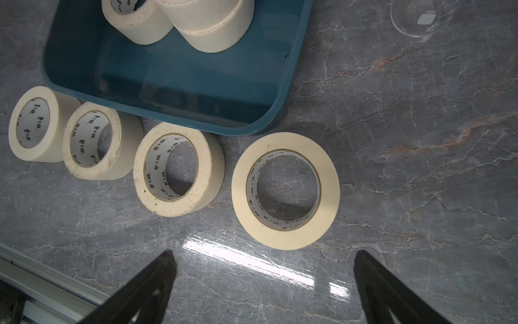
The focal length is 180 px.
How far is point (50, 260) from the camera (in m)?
0.312
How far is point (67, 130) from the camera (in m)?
0.282
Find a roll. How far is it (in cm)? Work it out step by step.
Location: (160, 199)
Edges: (134, 161), (222, 183)
Span in pixels = √((222 - 134)² + (183 - 161)²) = 91 px
Actual span ≈ 12.1 cm
Distance = focal length · actual span / span in pixels = 180 · 12.1 / 91 = 23.9 cm
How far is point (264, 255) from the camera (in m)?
0.225
